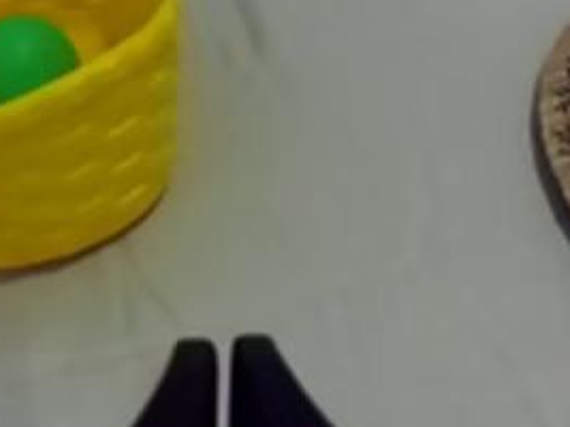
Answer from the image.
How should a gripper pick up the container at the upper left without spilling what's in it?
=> Grip the rim gently and keep it level.
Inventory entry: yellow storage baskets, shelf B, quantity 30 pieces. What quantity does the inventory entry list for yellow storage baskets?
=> 30 pieces
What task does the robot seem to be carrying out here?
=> It seems to be moving objects into or out of a container on a table.
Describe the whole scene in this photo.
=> A pale, greyish surface fills most of the view, with a yellow woven-look basket holding something green and rounded at the upper left. Part of a brown, speckled object with a curved edge shows at the right. Two dark gripper fingertips reach in from the bottom edge.
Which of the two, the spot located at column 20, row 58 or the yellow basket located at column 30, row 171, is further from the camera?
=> spot located at column 20, row 58
